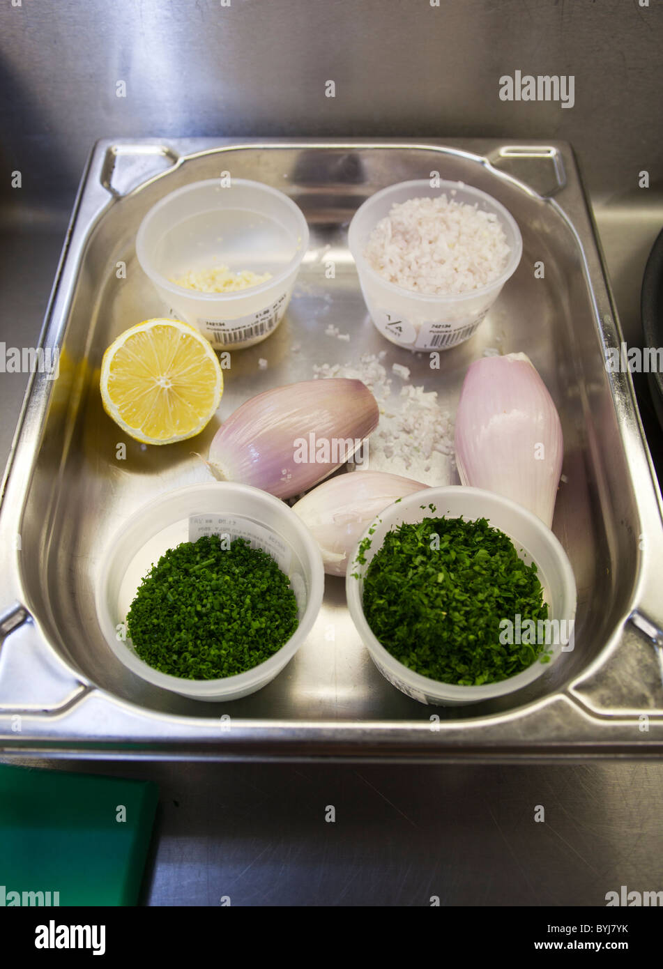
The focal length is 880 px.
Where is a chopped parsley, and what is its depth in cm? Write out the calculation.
Location: (451, 599)
Opposite edges: (362, 543), (544, 661)
Size in pixels = √((544 - 362)² + (661 - 543)²) = 217 px
Real size ≈ 9.2 cm
Distance from the camera = focal length · real size / size in pixels = 880 · 9.2 / 217 = 37.3 cm
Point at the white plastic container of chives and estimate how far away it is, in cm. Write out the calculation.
Location: (190, 526)
Opposite edges: (97, 608), (312, 538)
Size in pixels = √((312 - 97)² + (608 - 538)²) = 226 px
Real size ≈ 10.4 cm
Distance from the camera = focal length · real size / size in pixels = 880 · 10.4 / 226 = 40.5 cm
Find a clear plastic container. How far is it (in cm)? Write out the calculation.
Location: (526, 548)
Opposite edges: (384, 675), (535, 516)
Size in pixels = √((535 - 384)² + (675 - 516)²) = 219 px
Real size ≈ 9.8 cm
Distance from the camera = focal length · real size / size in pixels = 880 · 9.8 / 219 = 39.4 cm
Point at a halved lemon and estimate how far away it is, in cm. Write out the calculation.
Location: (161, 380)
Opposite edges: (154, 320), (168, 443)
Size in pixels = √((168 - 154)² + (443 - 320)²) = 124 px
Real size ≈ 6.2 cm
Distance from the camera = focal length · real size / size in pixels = 880 · 6.2 / 124 = 44.0 cm
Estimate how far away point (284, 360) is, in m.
0.49
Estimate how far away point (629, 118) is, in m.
0.52
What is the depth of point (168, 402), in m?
0.44
